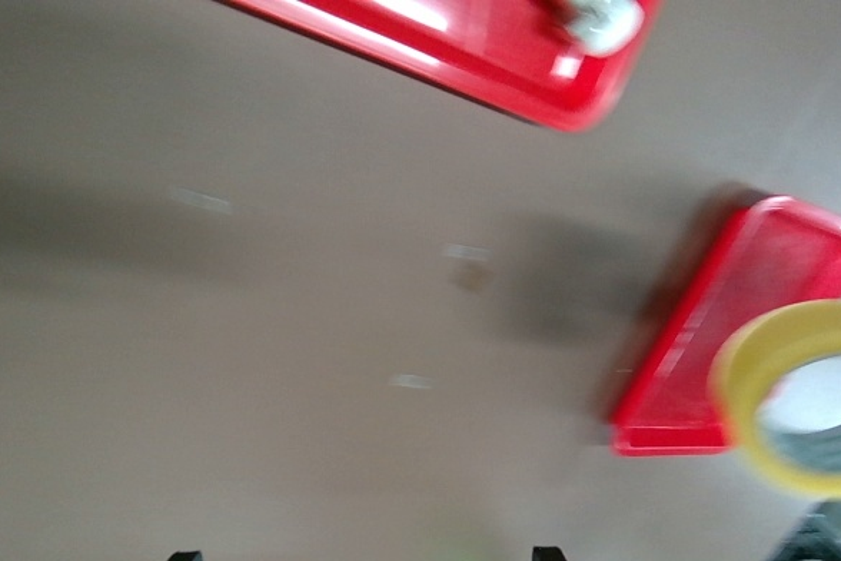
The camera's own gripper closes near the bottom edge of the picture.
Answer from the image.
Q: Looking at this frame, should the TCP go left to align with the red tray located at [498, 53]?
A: no
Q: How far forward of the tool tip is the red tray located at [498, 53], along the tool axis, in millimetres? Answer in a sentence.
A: Depth-wise, along the approach, the red tray located at [498, 53] lies in front of the fingers by 241 millimetres.
